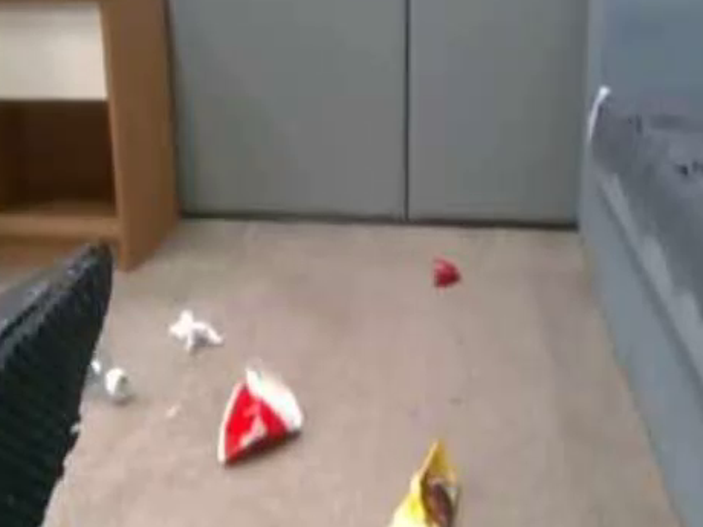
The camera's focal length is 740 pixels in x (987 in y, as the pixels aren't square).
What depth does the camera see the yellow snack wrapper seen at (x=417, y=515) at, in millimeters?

824 mm

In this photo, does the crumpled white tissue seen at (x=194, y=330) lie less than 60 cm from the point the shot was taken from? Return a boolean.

False

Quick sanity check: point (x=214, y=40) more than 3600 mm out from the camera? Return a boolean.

False

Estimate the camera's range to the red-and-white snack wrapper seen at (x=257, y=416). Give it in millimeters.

997 mm

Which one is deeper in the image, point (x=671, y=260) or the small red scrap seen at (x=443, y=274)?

The small red scrap seen at (x=443, y=274)

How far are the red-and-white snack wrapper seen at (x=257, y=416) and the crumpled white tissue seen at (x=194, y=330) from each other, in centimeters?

28.9 cm

